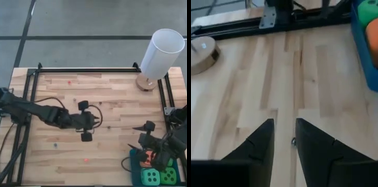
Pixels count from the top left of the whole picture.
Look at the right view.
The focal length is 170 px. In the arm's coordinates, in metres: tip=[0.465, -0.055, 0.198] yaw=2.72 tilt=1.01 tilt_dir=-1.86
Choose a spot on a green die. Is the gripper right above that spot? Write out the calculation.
Green die: at (375, 8)
Where the gripper would land: (304, 182)
Offset right in the picture ≈ 0.199 m
Offset up in the picture ≈ 0.321 m
Picture right, in the arm's axes = (cos(yaw), sin(yaw)) = (cos(2.72), sin(2.72)) = (-0.912, 0.409)
Picture up, in the arm's axes = (-sin(yaw), cos(yaw)) = (-0.409, -0.912)
Move = offset right × picture right + offset up × picture up = 0.199 × (-0.912, 0.409) + 0.321 × (-0.409, -0.912) = (-0.313, -0.211) m
New position = tip + move = (0.465, -0.055) + (-0.313, -0.211) = (0.152, -0.266) m
Distance to move = √((-0.313)² + (-0.211)²) = 0.377 m
Lined up (within 0.02 m)? 0.377 ≥ 0.02, so no
